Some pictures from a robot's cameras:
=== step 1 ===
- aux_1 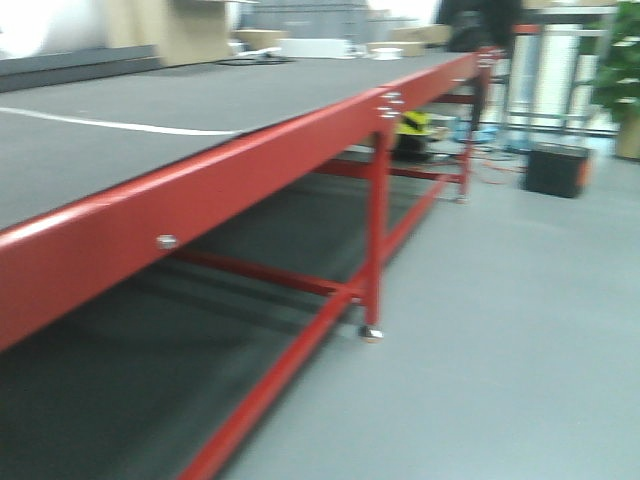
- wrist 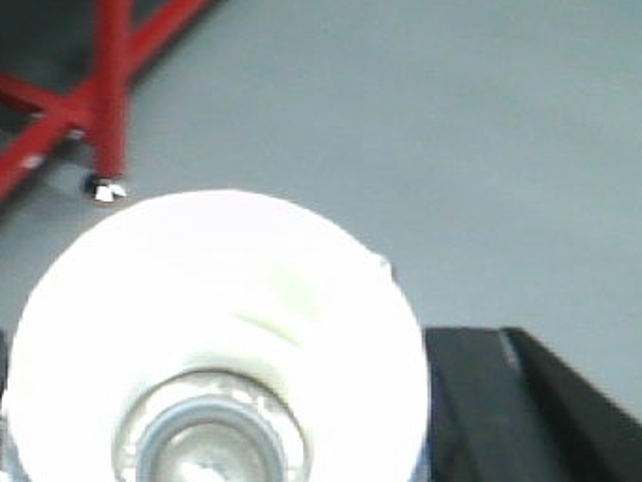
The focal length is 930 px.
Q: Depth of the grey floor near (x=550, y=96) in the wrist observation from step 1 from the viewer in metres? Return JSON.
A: {"estimate_m": 2.01}
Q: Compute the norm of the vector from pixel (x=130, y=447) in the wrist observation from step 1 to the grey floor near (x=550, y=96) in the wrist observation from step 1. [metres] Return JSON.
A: {"estimate_m": 2.00}
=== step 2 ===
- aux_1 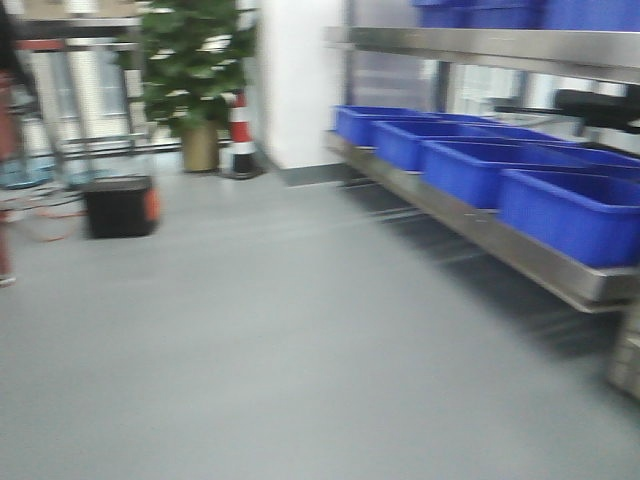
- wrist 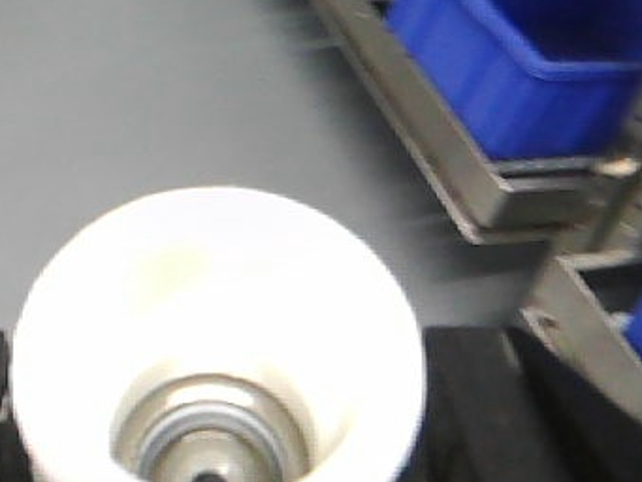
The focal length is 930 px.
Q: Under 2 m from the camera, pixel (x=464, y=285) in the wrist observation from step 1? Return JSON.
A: {"estimate": true}
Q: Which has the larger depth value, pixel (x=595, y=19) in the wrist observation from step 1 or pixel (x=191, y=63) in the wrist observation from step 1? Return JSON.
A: {"estimate": "pixel (x=595, y=19) in the wrist observation from step 1"}
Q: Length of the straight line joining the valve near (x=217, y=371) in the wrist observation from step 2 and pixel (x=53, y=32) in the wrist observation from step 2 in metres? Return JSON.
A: {"estimate_m": 1.85}
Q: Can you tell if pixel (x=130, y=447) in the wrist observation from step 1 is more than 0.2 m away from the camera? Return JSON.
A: {"estimate": false}
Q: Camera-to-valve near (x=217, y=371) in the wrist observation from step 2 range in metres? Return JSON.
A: {"estimate_m": 0.11}
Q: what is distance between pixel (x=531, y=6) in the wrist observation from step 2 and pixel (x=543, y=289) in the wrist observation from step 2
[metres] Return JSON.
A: {"estimate_m": 0.49}
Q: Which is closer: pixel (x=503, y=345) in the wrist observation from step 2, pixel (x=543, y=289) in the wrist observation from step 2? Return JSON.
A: {"estimate": "pixel (x=503, y=345) in the wrist observation from step 2"}
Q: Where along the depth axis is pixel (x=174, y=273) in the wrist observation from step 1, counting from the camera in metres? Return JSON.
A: {"estimate_m": 0.11}
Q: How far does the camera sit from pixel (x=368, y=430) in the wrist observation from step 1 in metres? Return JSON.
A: {"estimate_m": 0.10}
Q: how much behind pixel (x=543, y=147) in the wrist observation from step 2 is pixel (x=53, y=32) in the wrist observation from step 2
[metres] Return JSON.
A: {"estimate_m": 0.53}
